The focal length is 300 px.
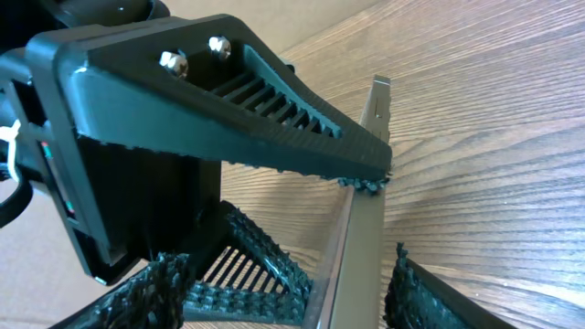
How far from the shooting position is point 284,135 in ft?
0.240

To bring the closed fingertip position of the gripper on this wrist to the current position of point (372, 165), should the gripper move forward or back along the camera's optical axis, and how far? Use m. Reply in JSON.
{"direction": "back", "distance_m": 0.017}

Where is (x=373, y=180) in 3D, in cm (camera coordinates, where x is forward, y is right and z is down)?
(7.9, 2.2, 0.5)

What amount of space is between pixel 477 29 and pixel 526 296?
0.259 meters

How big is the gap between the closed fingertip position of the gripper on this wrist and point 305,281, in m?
0.049

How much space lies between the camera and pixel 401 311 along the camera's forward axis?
0.087 m

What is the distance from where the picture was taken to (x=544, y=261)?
19.2 centimetres

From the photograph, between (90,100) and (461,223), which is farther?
(461,223)

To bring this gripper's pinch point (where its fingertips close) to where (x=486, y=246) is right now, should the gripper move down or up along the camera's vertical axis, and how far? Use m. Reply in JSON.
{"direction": "down", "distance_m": 0.027}

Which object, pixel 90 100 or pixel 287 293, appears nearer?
pixel 90 100

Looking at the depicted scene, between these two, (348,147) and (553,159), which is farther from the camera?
(553,159)

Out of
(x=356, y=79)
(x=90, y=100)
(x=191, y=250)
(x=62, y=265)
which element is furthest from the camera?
(x=62, y=265)

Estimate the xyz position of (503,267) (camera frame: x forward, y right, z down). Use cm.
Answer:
(20.5, 14.9, 7.3)

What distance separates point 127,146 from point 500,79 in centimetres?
31.1

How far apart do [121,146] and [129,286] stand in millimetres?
41

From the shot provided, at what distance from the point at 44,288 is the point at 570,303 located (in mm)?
746

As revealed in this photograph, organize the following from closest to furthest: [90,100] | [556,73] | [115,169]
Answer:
[90,100]
[115,169]
[556,73]

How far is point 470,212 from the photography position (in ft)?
0.773

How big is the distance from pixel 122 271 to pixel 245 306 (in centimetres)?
5.7

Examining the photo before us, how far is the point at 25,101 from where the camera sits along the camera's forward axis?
7.8cm

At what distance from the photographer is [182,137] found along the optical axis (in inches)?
2.71

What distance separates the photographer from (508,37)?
280mm

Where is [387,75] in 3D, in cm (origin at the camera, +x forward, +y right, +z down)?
(37.0, 12.2, -11.0)

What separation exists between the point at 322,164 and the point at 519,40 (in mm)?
304

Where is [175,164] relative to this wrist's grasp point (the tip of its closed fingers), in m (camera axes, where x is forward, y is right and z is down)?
(0.028, -0.047, -0.034)

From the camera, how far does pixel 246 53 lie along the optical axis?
9.6cm

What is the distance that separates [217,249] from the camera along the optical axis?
0.486ft
